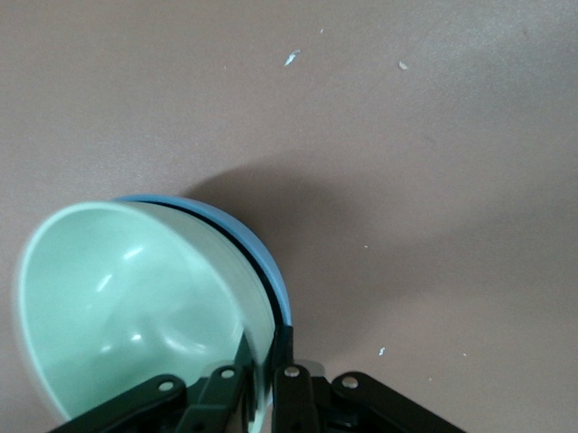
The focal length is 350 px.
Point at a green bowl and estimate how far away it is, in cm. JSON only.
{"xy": [135, 292], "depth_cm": 18.6}
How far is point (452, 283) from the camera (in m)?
0.195
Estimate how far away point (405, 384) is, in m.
0.213
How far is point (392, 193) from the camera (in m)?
0.189
